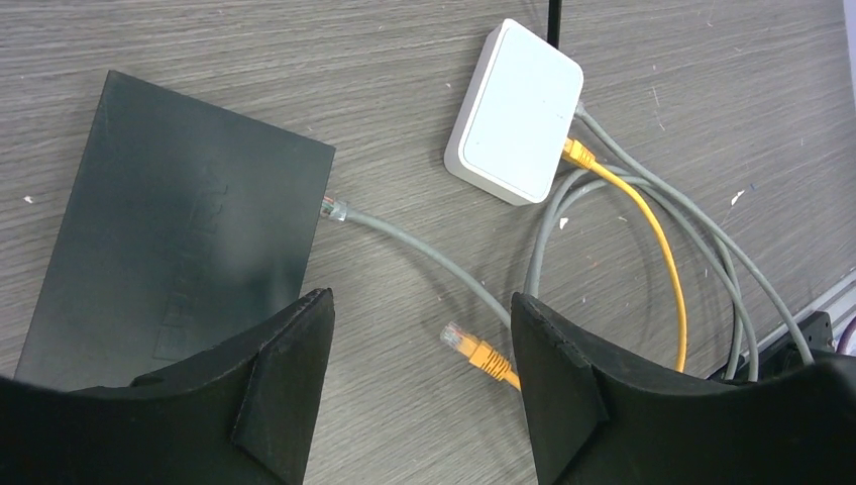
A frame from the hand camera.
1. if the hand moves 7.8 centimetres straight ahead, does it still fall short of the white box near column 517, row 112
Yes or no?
Yes
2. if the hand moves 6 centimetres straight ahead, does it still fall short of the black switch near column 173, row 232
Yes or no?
No
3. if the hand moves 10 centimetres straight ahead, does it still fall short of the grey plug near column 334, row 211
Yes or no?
No
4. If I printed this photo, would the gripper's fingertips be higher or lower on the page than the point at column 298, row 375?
Higher
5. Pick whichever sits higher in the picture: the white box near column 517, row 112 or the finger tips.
The white box near column 517, row 112
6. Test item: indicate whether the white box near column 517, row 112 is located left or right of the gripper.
right
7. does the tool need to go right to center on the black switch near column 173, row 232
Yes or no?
No
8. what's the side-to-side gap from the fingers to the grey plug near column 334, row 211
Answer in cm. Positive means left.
4.6
